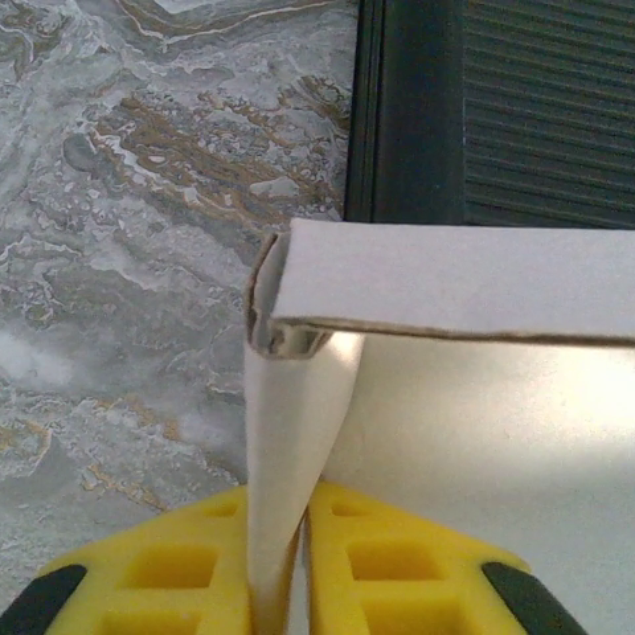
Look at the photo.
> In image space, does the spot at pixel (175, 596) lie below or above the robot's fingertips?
below
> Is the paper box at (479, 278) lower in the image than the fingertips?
no
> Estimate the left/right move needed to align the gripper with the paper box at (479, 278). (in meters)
right 0.021
